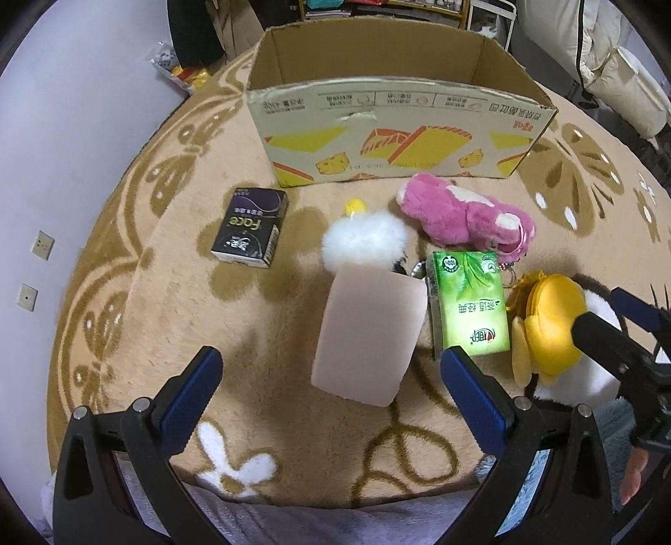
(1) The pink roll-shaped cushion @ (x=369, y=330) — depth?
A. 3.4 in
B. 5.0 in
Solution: B
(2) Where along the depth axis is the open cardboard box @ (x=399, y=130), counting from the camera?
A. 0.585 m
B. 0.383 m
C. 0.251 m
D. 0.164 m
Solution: D
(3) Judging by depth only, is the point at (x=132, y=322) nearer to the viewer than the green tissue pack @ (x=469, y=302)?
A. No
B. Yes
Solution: A
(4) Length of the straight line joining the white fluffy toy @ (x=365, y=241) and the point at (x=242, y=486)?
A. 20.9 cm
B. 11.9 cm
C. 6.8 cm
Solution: A
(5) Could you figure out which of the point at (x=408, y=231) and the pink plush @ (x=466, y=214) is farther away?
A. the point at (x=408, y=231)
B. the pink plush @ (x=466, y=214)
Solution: A
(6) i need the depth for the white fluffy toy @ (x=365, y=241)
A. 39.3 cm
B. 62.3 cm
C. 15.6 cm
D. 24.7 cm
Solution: C
